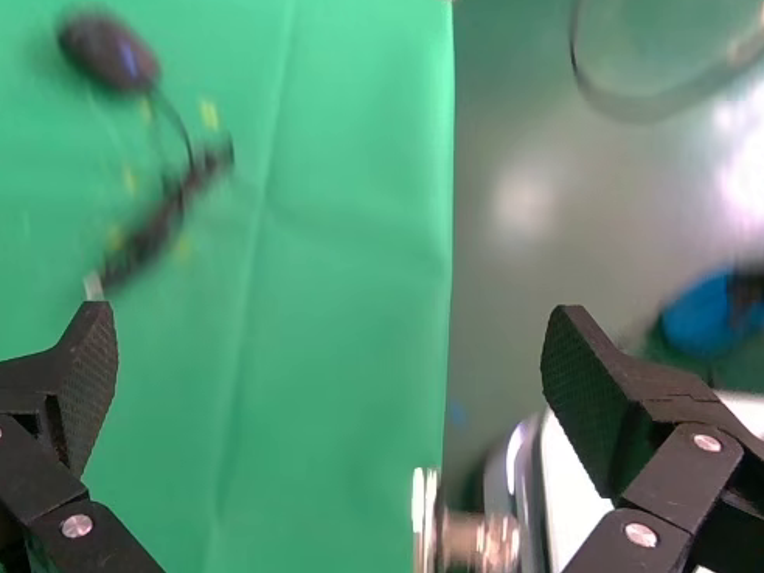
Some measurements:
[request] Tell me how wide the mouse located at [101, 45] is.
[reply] About 6.0 cm across.
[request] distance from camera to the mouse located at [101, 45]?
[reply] 61.0 cm.
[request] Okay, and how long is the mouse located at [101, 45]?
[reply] About 10.2 cm, I think.
